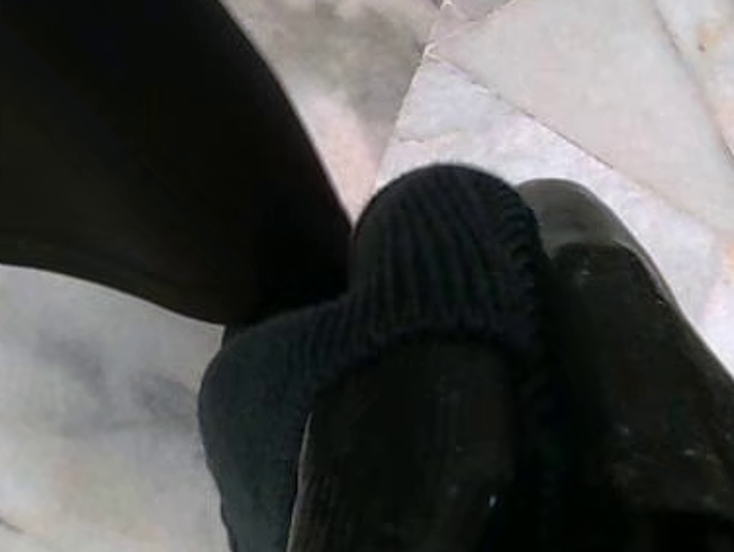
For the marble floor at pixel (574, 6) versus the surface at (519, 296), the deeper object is the marble floor at pixel (574, 6).
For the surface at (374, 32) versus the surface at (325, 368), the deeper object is the surface at (374, 32).
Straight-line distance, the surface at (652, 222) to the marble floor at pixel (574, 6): 238 mm.
